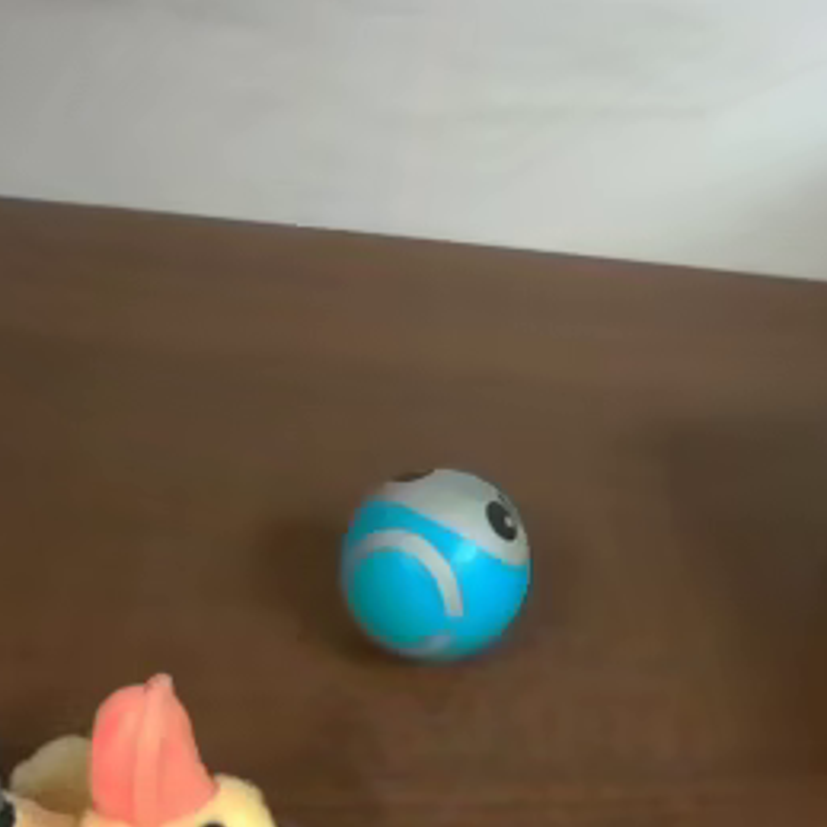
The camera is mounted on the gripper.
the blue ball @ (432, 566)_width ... 2 inches.
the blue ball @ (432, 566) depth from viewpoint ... 12 inches.
